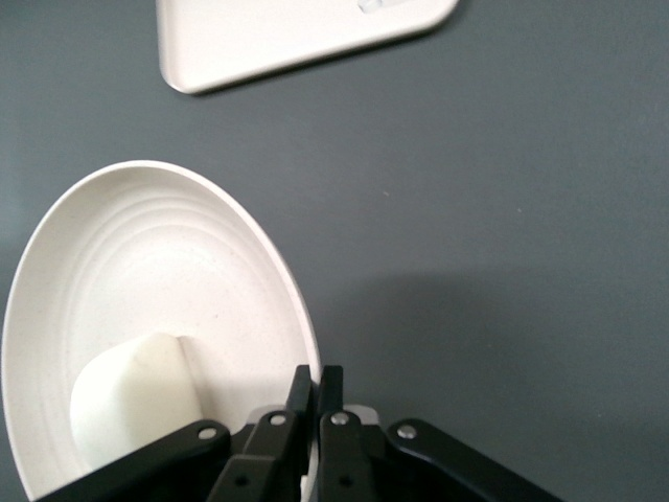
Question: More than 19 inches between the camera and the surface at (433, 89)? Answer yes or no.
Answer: No

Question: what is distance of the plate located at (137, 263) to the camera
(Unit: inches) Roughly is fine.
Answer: Around 8 inches

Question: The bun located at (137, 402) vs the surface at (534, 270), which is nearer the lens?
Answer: The bun located at (137, 402)

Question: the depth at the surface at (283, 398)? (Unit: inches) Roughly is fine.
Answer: Around 7 inches

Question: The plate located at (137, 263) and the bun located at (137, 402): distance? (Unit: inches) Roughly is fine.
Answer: Around 3 inches

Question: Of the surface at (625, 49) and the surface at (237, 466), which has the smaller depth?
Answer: The surface at (237, 466)

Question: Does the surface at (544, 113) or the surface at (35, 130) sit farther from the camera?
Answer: The surface at (35, 130)

